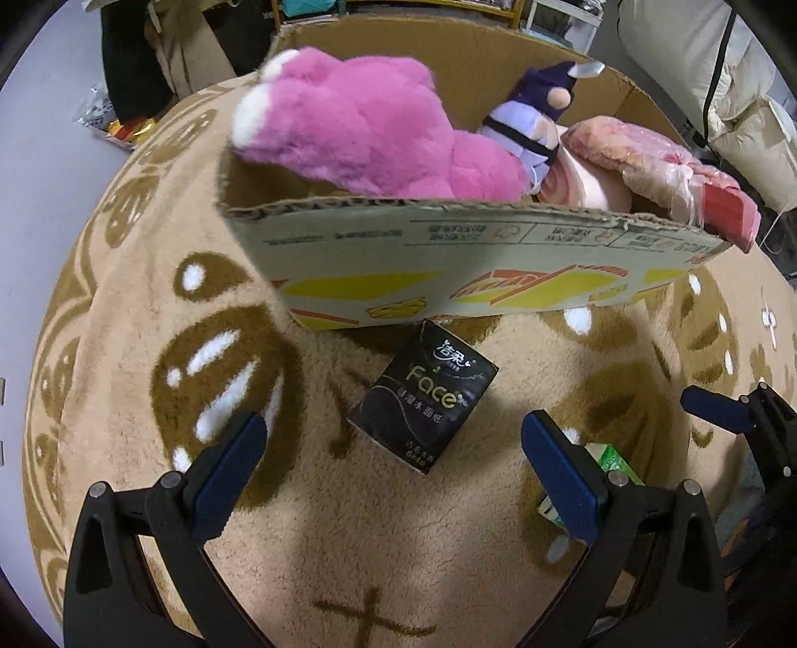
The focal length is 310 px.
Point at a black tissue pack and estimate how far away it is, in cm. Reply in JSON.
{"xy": [424, 397], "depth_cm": 14.2}
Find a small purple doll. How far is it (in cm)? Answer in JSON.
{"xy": [538, 115], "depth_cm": 12.9}
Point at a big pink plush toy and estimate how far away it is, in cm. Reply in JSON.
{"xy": [359, 125], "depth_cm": 7.1}
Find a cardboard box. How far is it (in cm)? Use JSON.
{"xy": [449, 259], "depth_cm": 9.6}
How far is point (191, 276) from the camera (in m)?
0.169
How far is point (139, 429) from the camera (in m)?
0.142
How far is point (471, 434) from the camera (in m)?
0.158
